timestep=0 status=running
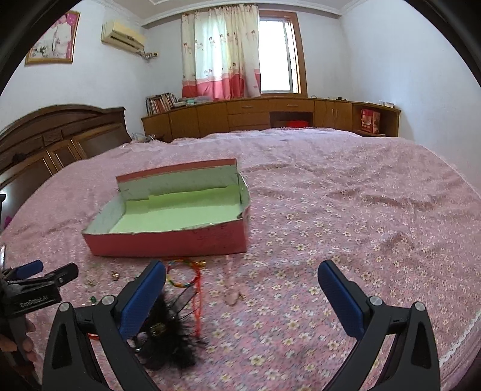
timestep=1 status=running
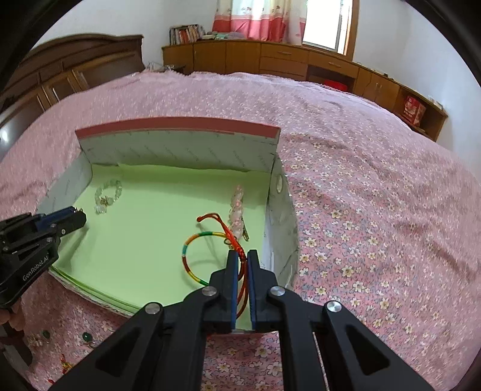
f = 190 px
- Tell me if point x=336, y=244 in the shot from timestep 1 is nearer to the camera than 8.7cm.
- No.
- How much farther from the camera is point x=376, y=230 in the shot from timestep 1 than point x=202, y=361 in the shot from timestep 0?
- 4.5cm.
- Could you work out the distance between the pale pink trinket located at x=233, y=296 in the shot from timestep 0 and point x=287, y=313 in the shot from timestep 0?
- 6.0cm.
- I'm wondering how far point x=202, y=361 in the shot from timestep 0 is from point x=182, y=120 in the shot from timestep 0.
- 239.0cm.
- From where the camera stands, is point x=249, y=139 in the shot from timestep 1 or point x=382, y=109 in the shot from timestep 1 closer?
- Point x=249, y=139 in the shot from timestep 1.
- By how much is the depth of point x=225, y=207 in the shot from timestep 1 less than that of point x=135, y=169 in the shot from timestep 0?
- 38.9cm.
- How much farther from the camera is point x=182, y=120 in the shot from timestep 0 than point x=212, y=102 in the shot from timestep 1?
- 167.9cm.
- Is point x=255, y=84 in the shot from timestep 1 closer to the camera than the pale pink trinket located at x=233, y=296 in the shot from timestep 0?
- No.
